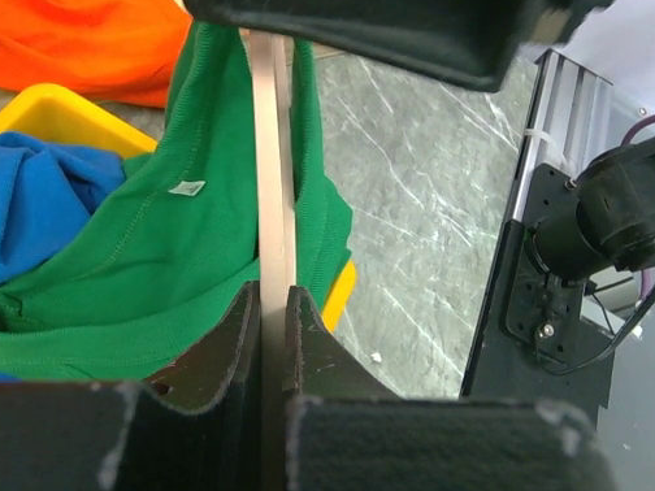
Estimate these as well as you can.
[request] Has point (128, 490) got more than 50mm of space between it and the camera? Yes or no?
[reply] No
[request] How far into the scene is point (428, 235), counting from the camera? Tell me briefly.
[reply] 454mm.
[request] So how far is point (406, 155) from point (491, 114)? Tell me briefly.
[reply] Roughly 133mm.
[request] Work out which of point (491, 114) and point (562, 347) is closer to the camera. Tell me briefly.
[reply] Point (562, 347).
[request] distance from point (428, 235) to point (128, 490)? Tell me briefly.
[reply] approx 433mm
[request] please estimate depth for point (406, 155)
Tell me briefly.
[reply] Around 483mm.
